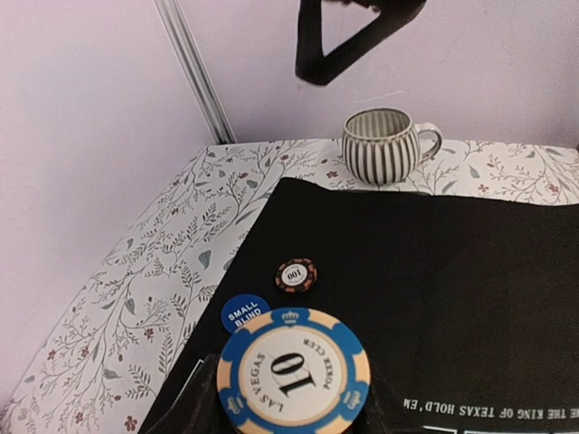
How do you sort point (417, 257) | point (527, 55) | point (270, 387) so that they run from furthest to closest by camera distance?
point (527, 55)
point (417, 257)
point (270, 387)

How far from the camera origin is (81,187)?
397 millimetres

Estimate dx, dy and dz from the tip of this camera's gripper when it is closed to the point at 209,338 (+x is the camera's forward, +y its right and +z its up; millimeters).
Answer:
(177, -74, -67)

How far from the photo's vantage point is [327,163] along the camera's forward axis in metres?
0.46

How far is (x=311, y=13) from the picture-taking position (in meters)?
0.12

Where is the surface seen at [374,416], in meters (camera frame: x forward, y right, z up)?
(0.063, 0.021, -0.050)

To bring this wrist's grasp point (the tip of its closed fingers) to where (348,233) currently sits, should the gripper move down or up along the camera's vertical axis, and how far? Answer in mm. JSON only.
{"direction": "up", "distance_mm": 29}

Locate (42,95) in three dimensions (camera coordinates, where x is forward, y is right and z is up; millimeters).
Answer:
(319, -347, 167)

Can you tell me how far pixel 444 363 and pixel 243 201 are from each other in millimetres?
336

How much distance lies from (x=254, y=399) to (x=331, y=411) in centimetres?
1.9

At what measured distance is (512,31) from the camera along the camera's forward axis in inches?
12.32

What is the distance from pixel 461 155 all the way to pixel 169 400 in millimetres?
461

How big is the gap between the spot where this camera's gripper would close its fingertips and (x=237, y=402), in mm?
30

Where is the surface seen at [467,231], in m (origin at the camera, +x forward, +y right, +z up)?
(0.291, 0.192, -0.019)

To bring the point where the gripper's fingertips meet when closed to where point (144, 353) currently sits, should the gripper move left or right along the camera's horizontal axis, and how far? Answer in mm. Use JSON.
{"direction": "left", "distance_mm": 157}

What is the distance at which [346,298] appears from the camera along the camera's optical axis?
0.28 meters

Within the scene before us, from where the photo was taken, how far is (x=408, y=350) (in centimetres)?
22.4

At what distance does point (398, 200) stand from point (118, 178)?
429mm

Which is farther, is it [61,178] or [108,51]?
[108,51]

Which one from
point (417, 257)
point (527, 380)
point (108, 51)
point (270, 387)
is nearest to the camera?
point (270, 387)

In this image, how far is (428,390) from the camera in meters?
0.19

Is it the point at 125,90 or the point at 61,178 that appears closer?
the point at 61,178

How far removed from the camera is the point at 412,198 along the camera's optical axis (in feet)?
1.15

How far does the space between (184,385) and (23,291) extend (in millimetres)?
288

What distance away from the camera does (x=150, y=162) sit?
1.692 feet

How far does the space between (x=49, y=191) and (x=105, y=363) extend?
24.9 centimetres

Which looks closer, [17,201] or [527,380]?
[527,380]
